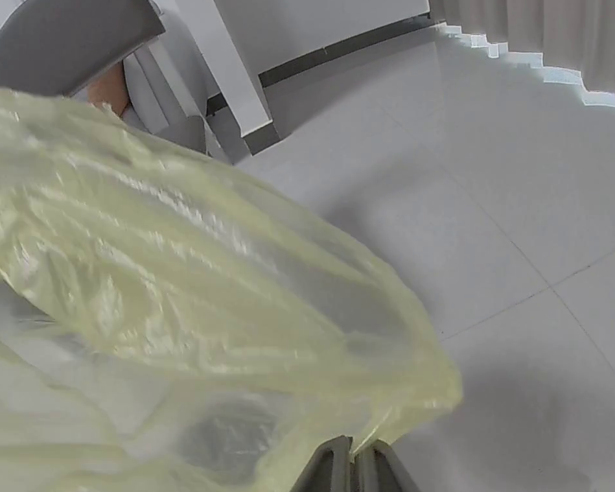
Question: What's the camera-distance offset of pixel x=558, y=129 beyond pixel x=474, y=386?
Answer: 0.34 meters

Question: Which is further off, pixel x=352, y=74 or pixel x=221, y=90?
Answer: pixel x=352, y=74

Question: Find the depth of pixel x=300, y=155.
Answer: 1.25 meters

Question: Report the depth value at pixel x=518, y=11.
Answer: 1.06 meters

Question: Estimate the camera's range to pixel x=452, y=91.
Answer: 1.21 meters

